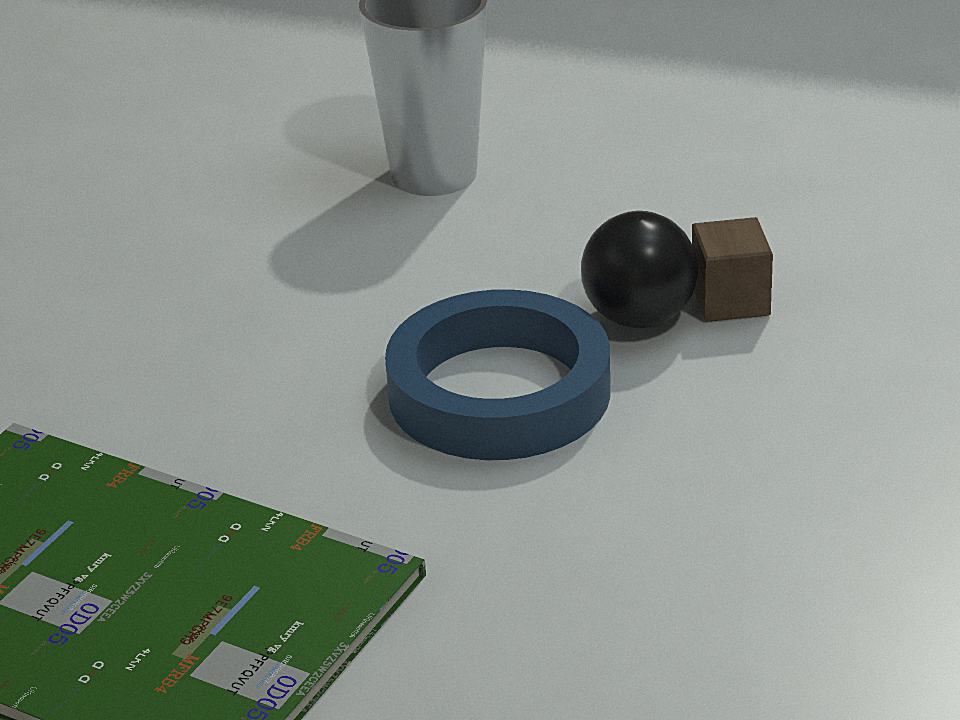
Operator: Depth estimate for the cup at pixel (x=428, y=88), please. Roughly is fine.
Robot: Around 1167 mm.
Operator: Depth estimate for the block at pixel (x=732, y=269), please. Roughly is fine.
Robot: Around 1084 mm.
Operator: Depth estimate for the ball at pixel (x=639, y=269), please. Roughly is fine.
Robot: Around 1062 mm.
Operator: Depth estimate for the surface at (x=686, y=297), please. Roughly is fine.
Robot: Around 1079 mm.
